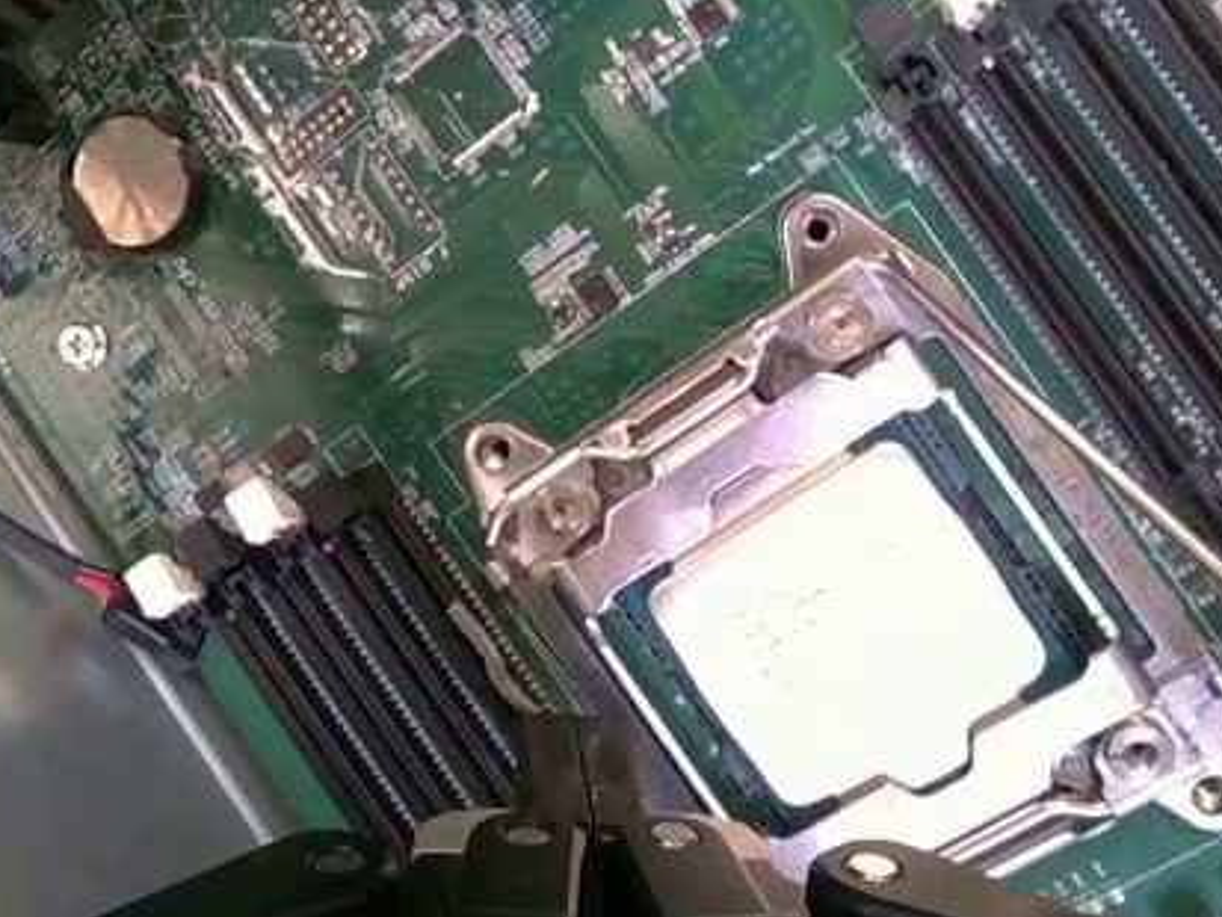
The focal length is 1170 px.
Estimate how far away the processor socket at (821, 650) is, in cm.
16.0
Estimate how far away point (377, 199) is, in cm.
17.4
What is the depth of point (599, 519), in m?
0.17
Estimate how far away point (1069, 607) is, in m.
0.15
